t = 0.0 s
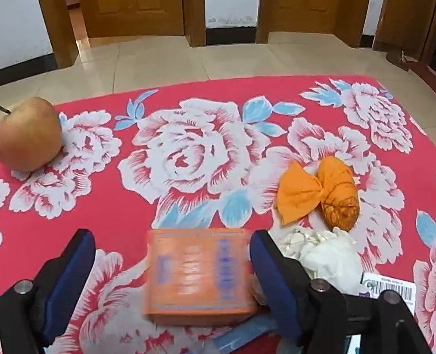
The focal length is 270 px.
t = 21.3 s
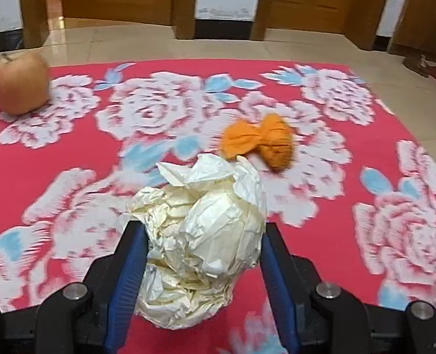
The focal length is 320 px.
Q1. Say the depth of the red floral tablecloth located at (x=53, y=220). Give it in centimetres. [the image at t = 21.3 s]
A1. 21.5 cm

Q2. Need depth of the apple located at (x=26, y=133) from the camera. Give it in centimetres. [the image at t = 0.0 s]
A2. 16.8 cm

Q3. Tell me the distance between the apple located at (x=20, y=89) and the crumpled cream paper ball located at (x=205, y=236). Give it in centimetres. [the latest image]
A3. 26.7 cm

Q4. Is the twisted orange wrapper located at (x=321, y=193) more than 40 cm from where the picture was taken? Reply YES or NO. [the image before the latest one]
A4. NO

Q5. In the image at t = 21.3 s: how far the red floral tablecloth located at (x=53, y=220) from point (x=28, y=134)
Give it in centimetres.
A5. 11.2 cm

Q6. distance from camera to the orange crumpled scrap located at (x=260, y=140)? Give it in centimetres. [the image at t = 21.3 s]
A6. 28.1 cm

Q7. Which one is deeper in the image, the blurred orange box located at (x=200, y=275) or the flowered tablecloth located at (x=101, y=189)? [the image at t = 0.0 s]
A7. the flowered tablecloth

